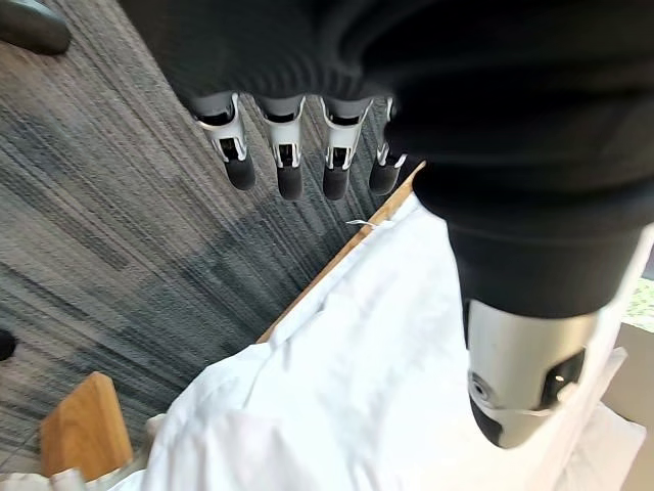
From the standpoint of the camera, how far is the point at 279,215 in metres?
0.737

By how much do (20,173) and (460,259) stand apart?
0.616m

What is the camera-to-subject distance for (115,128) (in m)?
0.498

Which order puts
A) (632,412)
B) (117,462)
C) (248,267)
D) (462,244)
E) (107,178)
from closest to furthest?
(462,244)
(117,462)
(107,178)
(248,267)
(632,412)

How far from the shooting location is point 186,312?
65.7cm

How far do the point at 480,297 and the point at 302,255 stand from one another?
0.754 metres

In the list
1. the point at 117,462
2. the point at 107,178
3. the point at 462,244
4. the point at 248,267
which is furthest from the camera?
the point at 248,267

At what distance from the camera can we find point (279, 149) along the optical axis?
0.164 metres

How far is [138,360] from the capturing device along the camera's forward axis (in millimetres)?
621

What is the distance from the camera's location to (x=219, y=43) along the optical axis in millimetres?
63

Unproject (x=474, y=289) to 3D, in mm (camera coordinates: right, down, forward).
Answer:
(31, 6, 71)

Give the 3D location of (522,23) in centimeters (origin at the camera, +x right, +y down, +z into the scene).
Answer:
(2.4, -3.1, 4.1)

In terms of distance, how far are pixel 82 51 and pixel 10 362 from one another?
484mm

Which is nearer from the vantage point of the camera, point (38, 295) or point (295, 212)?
point (38, 295)

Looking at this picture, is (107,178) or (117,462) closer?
(117,462)

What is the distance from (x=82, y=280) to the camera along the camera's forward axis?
527mm

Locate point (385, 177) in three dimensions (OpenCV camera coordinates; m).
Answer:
(0.028, -0.047, 0.173)

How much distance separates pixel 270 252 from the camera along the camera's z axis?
0.749m

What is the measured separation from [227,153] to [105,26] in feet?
1.675

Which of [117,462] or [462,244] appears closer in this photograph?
[462,244]

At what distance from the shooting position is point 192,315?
0.668 m

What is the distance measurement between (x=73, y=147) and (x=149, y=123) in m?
0.114

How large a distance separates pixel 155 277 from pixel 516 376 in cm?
64.2
